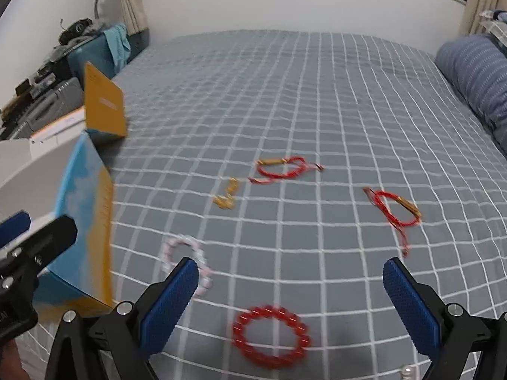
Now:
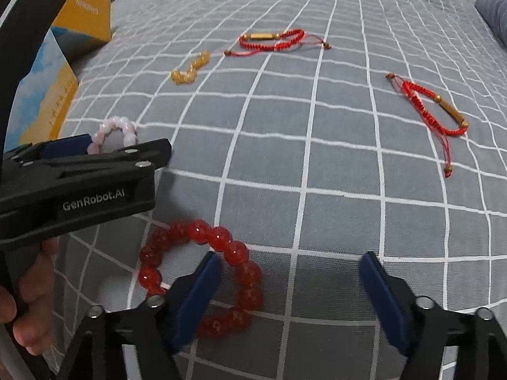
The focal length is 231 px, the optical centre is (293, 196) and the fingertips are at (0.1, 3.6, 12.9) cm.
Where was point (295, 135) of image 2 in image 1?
[312, 249]
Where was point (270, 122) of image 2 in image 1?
[296, 242]
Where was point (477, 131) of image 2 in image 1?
[429, 214]
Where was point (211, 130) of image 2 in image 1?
[261, 249]
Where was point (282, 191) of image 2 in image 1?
[312, 283]
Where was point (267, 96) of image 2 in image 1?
[290, 222]
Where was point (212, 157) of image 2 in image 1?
[266, 267]
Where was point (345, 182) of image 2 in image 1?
[345, 273]
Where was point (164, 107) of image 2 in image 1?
[218, 229]
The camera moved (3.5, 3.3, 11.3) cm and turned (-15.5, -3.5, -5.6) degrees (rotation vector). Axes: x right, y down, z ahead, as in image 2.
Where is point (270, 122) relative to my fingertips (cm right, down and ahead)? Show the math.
In image 1: (296, 242)
Lens distortion: small
Without the rotation = (296, 242) rotated by (15.5, 3.5, 5.6) degrees = (309, 180)
Parallax in y = 180 - 122 = 58 px
Pixels from centre = 180 - 196 = -16 px
Depth = (focal length × move down - pixels from centre × move ahead) / parallax = (231 × 3.3 - (-16) × 11.3) / 58 = (762.3 - (-180.8)) / 58 = 943.1 / 58 = 16.3 cm
Right of the camera ≈ -1.6 cm
Down from the camera ≈ -5.4 cm
From the fingertips = (right, down, depth) - fingertips = (-1.6, -5.4, 16.3) - (0.1, 3.6, 12.9) = (-1.7, -9.0, 3.4) cm
Between the fingers? no
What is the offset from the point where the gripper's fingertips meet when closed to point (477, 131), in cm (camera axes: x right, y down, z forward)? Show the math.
In image 1: (429, 214)
Lens distortion: too large to triangulate
Depth ≈ 16.9 cm
Right of the camera ≈ 18.4 cm
Down from the camera ≈ -6.6 cm
From the fingertips = (right, down, depth) - fingertips = (18.4, -6.6, 16.9) - (0.1, 3.6, 12.9) = (18.3, -10.2, 4.0) cm
Between the fingers? no
